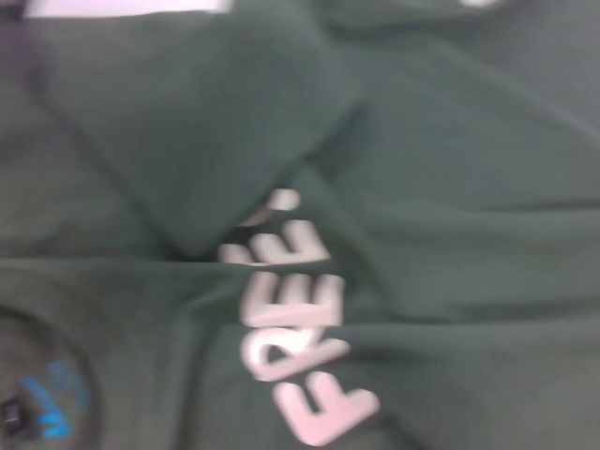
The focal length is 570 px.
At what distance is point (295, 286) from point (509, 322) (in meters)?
0.127

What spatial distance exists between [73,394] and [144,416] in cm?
3.7

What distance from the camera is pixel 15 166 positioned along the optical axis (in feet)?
1.054

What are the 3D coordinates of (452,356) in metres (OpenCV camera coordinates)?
(0.081, 0.072, 0.317)

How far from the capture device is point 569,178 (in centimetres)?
38.9

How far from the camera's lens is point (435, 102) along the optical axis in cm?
39.4

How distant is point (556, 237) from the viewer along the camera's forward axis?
365 millimetres

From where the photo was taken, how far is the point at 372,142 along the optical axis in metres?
0.372

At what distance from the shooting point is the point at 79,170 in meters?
0.328

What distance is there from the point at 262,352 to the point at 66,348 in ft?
0.321

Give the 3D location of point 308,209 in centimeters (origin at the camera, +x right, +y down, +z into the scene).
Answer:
(0.2, -1.0, 33.5)

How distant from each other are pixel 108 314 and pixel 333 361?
0.120 meters

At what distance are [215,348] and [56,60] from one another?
0.657ft

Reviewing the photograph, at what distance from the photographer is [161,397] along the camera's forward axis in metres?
0.282

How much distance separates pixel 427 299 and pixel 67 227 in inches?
8.13

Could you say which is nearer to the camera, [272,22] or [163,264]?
[163,264]

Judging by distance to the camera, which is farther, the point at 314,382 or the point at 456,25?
the point at 456,25

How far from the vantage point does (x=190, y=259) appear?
0.316m

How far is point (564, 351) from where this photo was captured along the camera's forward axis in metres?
0.333

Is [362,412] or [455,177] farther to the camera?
[455,177]

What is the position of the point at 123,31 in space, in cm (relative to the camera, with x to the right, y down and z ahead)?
(-11.6, -12.5, 36.5)
